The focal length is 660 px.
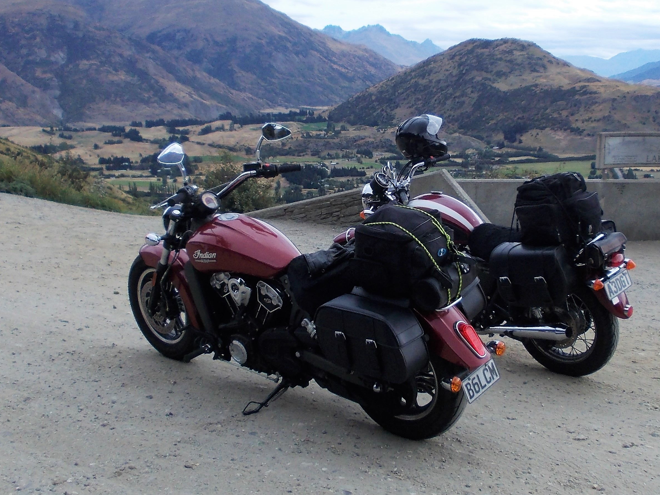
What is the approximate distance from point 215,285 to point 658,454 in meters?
2.66

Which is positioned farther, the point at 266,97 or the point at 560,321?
the point at 266,97

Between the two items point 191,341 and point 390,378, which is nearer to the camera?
point 390,378

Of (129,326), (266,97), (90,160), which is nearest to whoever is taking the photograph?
(129,326)

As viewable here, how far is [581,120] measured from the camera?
2149 cm

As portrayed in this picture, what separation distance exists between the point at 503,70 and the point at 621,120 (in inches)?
312

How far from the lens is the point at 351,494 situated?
9.58 ft

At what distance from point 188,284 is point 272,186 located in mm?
10123

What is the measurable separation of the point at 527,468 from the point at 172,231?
254cm

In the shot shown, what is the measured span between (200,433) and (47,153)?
84.7 ft

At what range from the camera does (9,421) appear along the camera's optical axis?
11.5 feet

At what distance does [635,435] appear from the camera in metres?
3.65

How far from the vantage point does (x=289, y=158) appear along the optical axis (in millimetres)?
16943

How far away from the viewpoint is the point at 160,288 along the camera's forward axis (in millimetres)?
4480

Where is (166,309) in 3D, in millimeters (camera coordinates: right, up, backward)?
(-1109, -422, -4542)

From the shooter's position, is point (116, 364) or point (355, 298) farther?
point (116, 364)

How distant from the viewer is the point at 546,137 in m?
20.0

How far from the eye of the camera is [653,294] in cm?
726

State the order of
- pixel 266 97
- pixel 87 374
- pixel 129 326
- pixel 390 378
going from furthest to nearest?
pixel 266 97 > pixel 129 326 > pixel 87 374 > pixel 390 378

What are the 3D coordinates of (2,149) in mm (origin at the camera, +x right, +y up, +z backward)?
(-11277, 3384, -23353)

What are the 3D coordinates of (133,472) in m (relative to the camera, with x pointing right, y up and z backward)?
(-0.90, -1.03, -3.07)

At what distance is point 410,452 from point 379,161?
8.52m

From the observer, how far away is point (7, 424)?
3.47m
